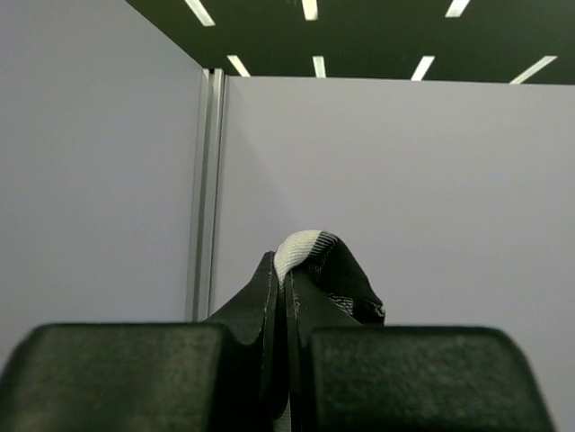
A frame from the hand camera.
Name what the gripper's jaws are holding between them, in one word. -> Cloth
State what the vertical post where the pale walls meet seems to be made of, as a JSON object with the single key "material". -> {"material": "metal"}
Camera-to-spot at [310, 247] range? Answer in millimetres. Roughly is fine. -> 122
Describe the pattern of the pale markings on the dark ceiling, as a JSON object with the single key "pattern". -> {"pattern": "rows of short separate strips"}
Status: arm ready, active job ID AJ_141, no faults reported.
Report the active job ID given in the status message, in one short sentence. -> The active job ID is AJ_141.
